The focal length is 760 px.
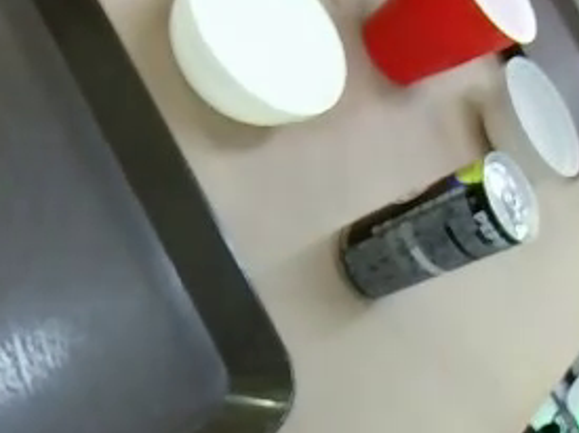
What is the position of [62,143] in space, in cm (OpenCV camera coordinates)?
(-11.0, -3.7, 36.1)

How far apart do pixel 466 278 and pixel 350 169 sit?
0.427 ft

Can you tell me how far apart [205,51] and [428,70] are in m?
0.206

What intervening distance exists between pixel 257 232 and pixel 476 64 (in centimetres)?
36.5

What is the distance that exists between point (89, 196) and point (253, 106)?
0.124m

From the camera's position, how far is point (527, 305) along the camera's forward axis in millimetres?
619

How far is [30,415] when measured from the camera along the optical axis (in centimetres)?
30.2

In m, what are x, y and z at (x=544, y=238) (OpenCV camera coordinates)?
(0.235, 0.017, 0.679)

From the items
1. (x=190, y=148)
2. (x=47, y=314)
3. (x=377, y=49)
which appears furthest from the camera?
(x=377, y=49)

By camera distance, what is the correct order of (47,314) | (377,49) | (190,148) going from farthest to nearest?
1. (377,49)
2. (190,148)
3. (47,314)

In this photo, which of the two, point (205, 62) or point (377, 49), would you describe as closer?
point (205, 62)

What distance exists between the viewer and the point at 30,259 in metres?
0.329

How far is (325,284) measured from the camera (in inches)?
18.13

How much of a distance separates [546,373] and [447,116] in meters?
0.227

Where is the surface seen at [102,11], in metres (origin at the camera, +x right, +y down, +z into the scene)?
(-0.089, -0.102, 0.356)

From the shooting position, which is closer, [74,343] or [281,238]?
[74,343]

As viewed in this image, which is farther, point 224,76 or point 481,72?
point 481,72

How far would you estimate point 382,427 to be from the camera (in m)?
0.455

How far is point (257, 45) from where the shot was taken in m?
0.459

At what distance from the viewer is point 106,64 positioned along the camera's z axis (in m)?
0.364

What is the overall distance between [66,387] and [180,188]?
11.0cm

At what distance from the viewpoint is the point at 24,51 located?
0.364 meters

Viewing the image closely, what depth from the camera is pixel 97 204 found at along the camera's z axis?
0.363 metres
